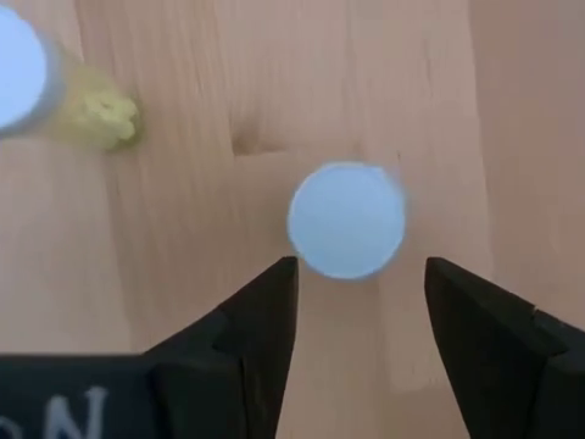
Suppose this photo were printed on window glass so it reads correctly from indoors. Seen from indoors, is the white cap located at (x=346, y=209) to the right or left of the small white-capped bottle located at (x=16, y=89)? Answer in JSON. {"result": "right"}
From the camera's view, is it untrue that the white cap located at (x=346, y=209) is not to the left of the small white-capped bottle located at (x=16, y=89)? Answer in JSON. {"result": "no"}
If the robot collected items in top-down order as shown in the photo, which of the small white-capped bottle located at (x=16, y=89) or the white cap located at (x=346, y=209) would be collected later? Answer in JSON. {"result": "the white cap"}
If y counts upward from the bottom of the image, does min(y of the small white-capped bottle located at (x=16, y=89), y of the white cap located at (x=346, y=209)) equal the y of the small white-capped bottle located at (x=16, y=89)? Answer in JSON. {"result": "no"}
